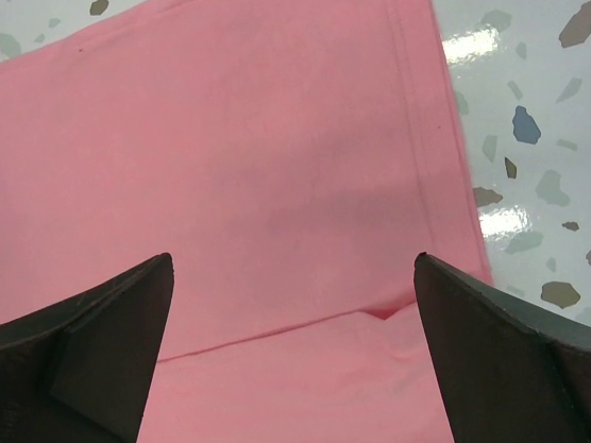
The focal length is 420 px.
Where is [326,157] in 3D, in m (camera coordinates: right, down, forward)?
(0.018, -0.037, 0.245)

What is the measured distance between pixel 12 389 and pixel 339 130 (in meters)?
0.203

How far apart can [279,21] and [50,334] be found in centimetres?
20.6

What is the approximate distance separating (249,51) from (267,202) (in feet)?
0.291

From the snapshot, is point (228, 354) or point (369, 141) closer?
point (369, 141)

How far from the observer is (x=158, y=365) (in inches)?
11.92

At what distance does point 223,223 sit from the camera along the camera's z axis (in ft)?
0.875

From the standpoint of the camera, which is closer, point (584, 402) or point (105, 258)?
point (584, 402)

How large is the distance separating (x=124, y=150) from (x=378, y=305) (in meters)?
0.189

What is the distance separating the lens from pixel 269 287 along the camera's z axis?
0.272 meters

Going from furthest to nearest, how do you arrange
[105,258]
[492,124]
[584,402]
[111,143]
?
[105,258] → [111,143] → [492,124] → [584,402]

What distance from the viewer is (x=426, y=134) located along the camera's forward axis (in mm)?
232

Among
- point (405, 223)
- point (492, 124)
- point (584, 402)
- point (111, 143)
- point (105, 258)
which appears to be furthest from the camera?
point (105, 258)

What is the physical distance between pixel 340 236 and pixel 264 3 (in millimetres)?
140

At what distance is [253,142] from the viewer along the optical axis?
25.1cm

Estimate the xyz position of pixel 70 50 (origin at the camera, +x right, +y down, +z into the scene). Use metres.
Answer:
(-0.140, -0.107, 0.257)

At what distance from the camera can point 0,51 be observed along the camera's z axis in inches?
10.47

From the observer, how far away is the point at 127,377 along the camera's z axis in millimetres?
110

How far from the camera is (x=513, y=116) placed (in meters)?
0.222

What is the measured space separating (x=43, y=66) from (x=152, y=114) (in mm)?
80

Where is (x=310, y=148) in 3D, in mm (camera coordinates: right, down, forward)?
(9, -43, 245)

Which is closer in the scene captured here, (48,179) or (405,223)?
(405,223)

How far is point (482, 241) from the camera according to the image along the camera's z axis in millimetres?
241
